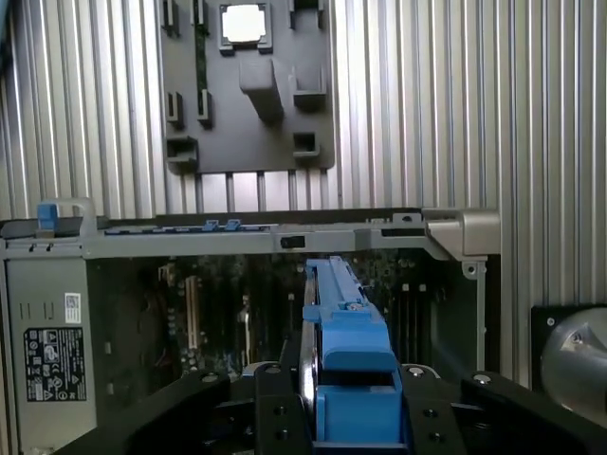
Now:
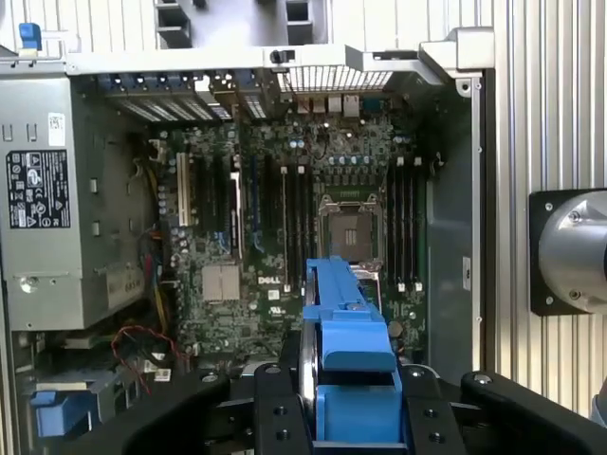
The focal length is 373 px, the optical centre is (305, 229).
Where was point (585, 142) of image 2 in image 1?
[586, 258]
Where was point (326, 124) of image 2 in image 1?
hidden
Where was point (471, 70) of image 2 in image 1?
[477, 255]
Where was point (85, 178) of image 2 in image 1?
[101, 343]
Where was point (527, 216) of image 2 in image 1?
[529, 328]
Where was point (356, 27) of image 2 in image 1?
[361, 147]
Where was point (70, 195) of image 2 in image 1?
[86, 370]
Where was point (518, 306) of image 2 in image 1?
hidden
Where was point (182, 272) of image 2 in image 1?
hidden
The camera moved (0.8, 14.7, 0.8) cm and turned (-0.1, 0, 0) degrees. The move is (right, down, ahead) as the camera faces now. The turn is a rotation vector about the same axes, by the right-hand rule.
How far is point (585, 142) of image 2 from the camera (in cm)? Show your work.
Match in image 1: (586, 258)
Lens distortion: small
Without the rotation = (586, 258) rotated by (0.1, 0, 0) degrees = (586, 257)
Disparity in y = 257 - 142 = 115 px
Pixels from centre = 257 - 229 = 28 px
Depth = (focal length * move down - pixels from centre * move ahead) / disparity = (373 * 14.7 - 28 * 0.8) / 115 = (5483.1 - 22.4) / 115 = 5460.7 / 115 = 47.5 cm
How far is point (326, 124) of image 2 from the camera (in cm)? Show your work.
Match in image 1: hidden, so can't triangulate
Depth ~ 43.2 cm
